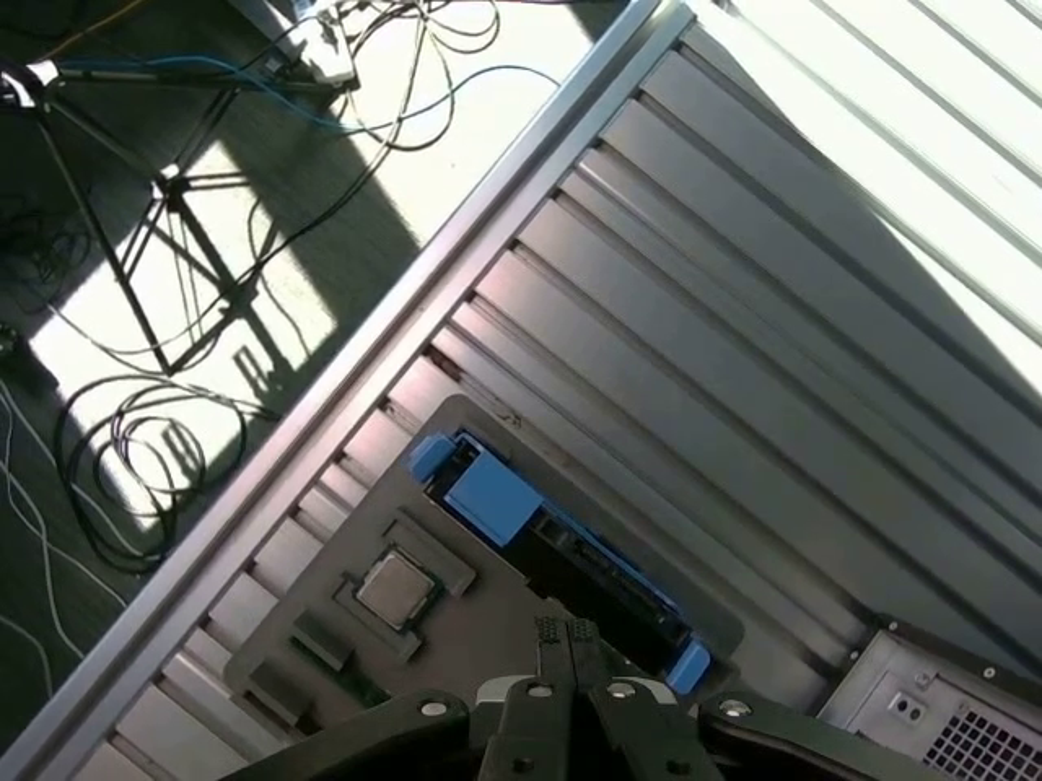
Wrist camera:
Seen from the camera, the processor chip lies at a depth of 35cm.
Edge to edge, the processor chip spans 3cm.
